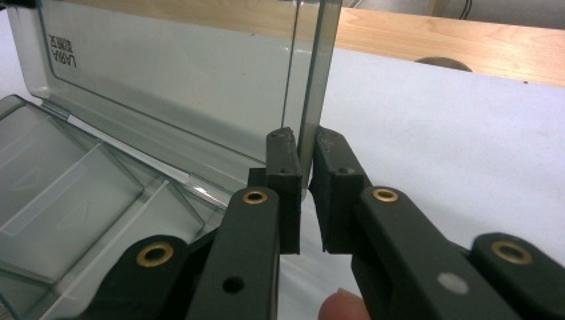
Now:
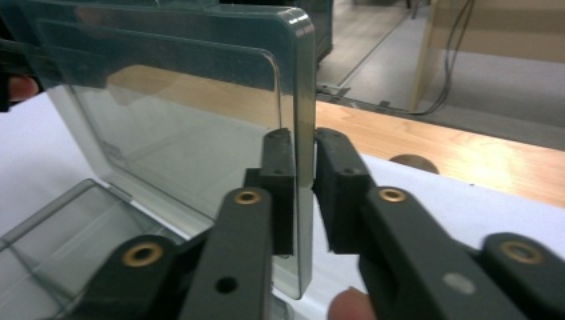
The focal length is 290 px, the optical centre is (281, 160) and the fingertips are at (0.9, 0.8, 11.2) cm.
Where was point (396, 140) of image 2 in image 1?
[417, 41]
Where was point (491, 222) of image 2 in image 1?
[554, 126]
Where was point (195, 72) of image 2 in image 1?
out of view
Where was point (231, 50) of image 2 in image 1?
out of view
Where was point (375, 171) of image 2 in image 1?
[391, 74]
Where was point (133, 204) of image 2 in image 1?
[72, 121]
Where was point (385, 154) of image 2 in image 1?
[405, 56]
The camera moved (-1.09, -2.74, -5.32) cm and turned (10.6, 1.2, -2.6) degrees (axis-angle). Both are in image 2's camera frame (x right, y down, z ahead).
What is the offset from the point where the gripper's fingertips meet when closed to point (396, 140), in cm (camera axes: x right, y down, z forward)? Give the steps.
Match in image 1: (417, 41)
Lens distortion: small
Corrected for the turn = (417, 41) rotated by (-10.6, -1.2, 2.6) degrees = (406, 106)
Disparity in y = 106 - 140 = -34 px
Pixels from centre = 106 - 160 = -54 px
Depth = (focal length * move down - pixels from centre * move ahead) / disparity = (290 * (-2.74) - (-54) * (-5.32)) / (-34) = (-794.6 - 287.28) / (-34) = -1081.88 / (-34) = 31.8 cm
Right of the camera = (x - centre x) * depth / focal length = (396 - 281) * 31.8 / 290 = 12.6 cm
Down from the camera = (y - centre y) * depth / focal length = (140 - 160) * 31.8 / 290 = -2.2 cm
From the fingertips = (right, down, depth) - fingertips = (12.6, -2.2, 31.8) - (0.9, 0.8, 11.2) = (11.7, -3.0, 20.6) cm
Between the fingers? no
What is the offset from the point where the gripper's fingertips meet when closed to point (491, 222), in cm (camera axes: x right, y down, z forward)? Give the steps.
Match in image 1: (554, 126)
Lens distortion: small
Corrected for the turn = (554, 126) rotated by (-10.6, -1.2, 2.6) degrees = (543, 192)
Disparity in x = 543 - 491 = 52 px
Pixels from centre = 543 - 281 = 262 px
Depth = (focal length * move right - pixels from centre * move ahead) / disparity = (290 * (-1.09) - 262 * (-5.32)) / 52 = (-316.1 - (-1393.84)) / 52 = 1077.74 / 52 = 20.7 cm
Right of the camera = (x - centre x) * depth / focal length = (491 - 281) * 20.7 / 290 = 15.0 cm
Down from the camera = (y - centre y) * depth / focal length = (222 - 160) * 20.7 / 290 = 4.4 cm
From the fingertips = (right, down, depth) - fingertips = (15.0, 4.4, 20.7) - (0.9, 0.8, 11.2) = (14.1, 3.6, 9.5) cm
Between the fingers? no
